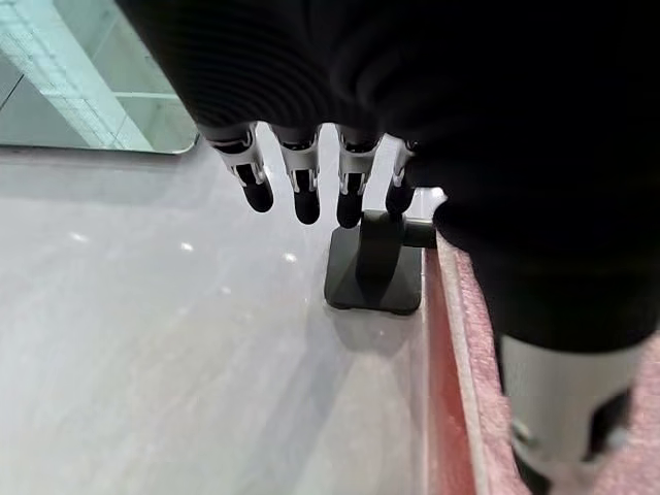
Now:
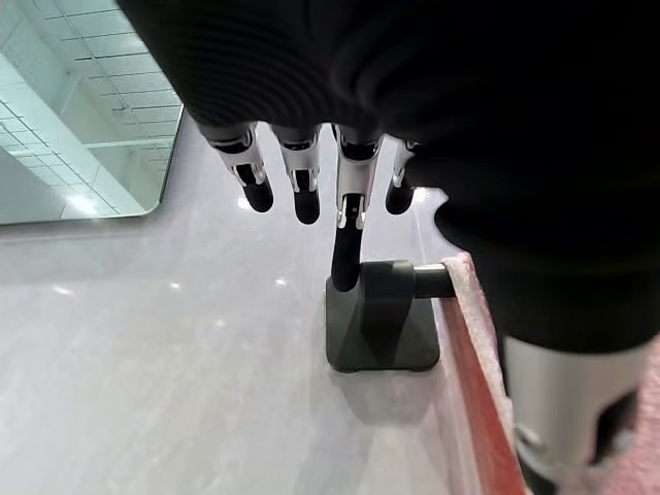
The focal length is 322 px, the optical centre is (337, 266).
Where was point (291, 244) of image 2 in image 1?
hidden
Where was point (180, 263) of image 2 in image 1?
[206, 201]
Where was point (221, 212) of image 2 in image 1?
hidden
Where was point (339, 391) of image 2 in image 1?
[331, 322]
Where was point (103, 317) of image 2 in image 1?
[136, 237]
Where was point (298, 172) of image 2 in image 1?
on the gripper
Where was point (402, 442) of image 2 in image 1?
[377, 368]
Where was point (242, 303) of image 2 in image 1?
[257, 241]
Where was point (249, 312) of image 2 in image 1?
[261, 250]
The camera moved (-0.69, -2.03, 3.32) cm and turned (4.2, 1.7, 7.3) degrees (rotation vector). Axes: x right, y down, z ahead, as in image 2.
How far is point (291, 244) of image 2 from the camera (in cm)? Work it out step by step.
Same point in image 1: hidden, so can't triangulate
Depth: about 28.0 cm
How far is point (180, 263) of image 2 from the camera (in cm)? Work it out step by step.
Same point in image 1: (206, 201)
Lens distortion: small
Corrected for the turn = (206, 201) rotated by (-4.2, -1.7, -7.3) degrees = (190, 242)
Shift in y = 242 - 263 = -21 px
Pixels from centre = 242 - 266 = -24 px
Depth = (focal length * move down - pixels from centre * move ahead) / shift = (322 * (-2.03) - (-24) * 3.32) / (-21) = (-653.66 - (-79.68)) / (-21) = -573.98 / (-21) = 27.3 cm
